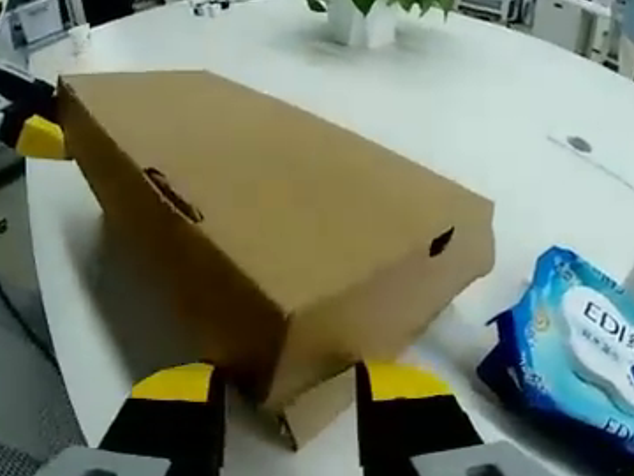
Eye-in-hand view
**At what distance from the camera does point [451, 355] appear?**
About 22.3 cm

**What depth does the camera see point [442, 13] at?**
About 92.1 cm

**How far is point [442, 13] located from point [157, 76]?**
About 98.9 cm

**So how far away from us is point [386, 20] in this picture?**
About 62.3 cm

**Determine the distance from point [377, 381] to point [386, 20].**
About 70.8 cm

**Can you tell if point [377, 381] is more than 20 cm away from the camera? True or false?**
False

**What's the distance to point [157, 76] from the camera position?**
About 26.8 cm

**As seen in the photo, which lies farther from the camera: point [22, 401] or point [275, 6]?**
Point [275, 6]

